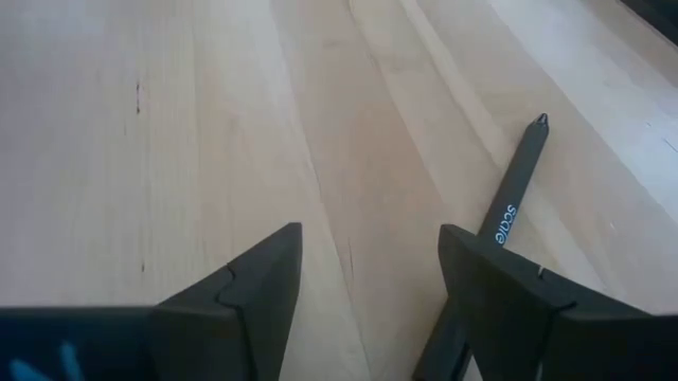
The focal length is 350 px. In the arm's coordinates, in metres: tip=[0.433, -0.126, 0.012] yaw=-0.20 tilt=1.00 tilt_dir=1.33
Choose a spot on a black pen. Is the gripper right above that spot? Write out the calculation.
Black pen: pixel (512, 206)
Spot straight below the gripper: (364, 273)
Error right in the picture ≈ 0.060 m
Error up in the picture ≈ 0.025 m
Picture right, in the arm's axes = (cos(yaw), sin(yaw)) = (cos(-0.20), sin(-0.20)) = (0.980, -0.199)
Picture up, in the arm's axes = (-sin(yaw), cos(yaw)) = (0.199, 0.980)
Move = error right * picture right + error up * picture up = 0.060 * (0.980, -0.199) + 0.025 * (0.199, 0.980) = (0.064, 0.013) m
Target = tip + move = (0.433, -0.126) + (0.064, 0.013) = (0.497, -0.113) m
Distance to move = sqrt(0.064^2 + 0.013^2) = 0.065 m
Lined up (within 0.02 m)? 0.065 >= 0.02, so no
